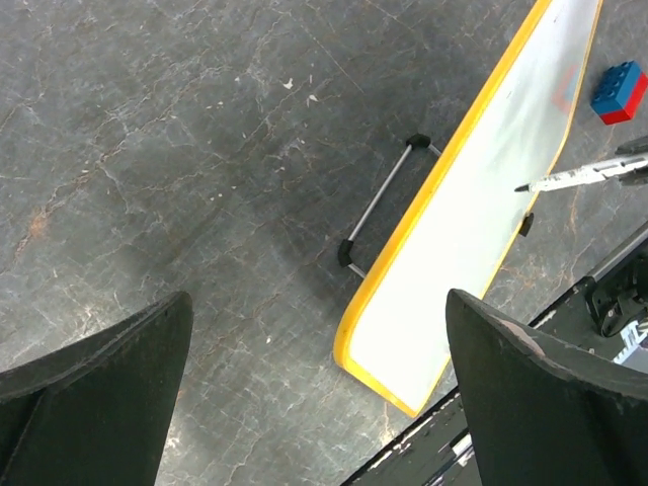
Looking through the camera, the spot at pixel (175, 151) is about 35 cm away.
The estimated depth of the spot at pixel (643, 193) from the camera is 59 cm.
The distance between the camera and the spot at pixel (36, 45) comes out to 32 cm.
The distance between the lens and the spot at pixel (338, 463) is 41 cm.
